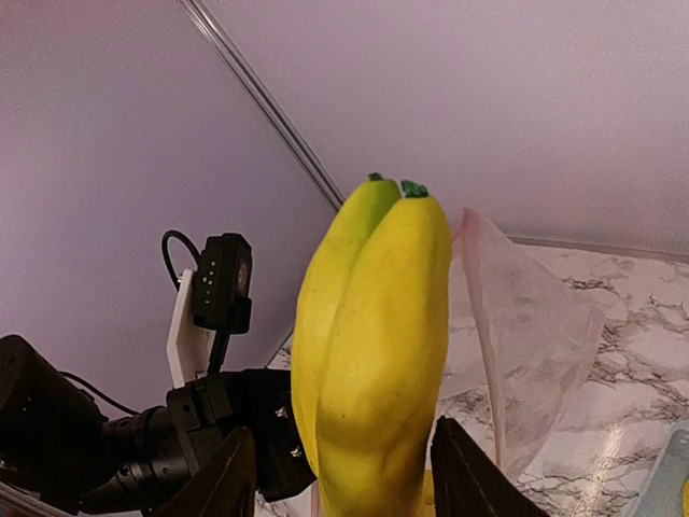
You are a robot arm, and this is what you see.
Along the camera's viewing axis, point (45,237) is 52.3cm out.
Point (278,406) and point (45,237) are 61.6cm apart.
In this image, the depth of point (187,324) is roughly 18.4cm.
